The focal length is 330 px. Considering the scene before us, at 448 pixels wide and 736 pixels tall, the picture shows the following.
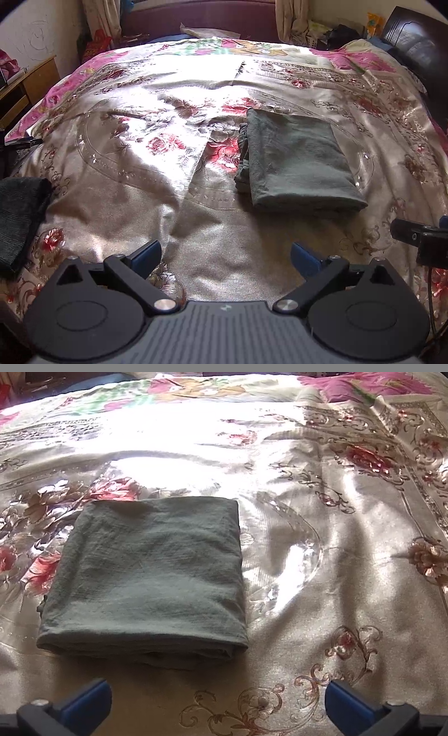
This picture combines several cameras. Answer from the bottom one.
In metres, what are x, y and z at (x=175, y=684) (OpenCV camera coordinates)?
(-0.043, 0.114, 0.278)

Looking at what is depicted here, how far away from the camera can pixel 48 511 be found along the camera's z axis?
49.5 cm

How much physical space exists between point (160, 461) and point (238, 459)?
139 mm

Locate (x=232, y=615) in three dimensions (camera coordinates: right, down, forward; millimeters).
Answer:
(8, 56, 302)

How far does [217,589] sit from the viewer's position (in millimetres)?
324

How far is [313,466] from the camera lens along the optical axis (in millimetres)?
587

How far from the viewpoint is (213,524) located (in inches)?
15.52

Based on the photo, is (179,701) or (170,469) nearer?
(179,701)

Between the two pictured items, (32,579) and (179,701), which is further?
(32,579)

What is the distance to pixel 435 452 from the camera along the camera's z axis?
0.589 m

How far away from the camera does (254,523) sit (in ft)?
1.469

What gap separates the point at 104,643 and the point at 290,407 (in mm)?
731

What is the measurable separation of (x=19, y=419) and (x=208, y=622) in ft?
4.025

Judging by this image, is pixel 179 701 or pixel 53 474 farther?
pixel 53 474

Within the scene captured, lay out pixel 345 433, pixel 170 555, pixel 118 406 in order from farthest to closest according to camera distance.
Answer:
pixel 118 406
pixel 345 433
pixel 170 555

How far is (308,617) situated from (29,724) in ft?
0.964

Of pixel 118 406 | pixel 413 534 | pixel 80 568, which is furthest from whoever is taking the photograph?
pixel 118 406

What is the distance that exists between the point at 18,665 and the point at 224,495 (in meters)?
0.362

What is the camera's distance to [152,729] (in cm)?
24.7

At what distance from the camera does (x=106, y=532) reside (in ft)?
1.215

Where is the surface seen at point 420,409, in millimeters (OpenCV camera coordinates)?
(466, -365, 651)

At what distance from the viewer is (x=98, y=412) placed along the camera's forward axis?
2.989ft

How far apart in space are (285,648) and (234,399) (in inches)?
30.80
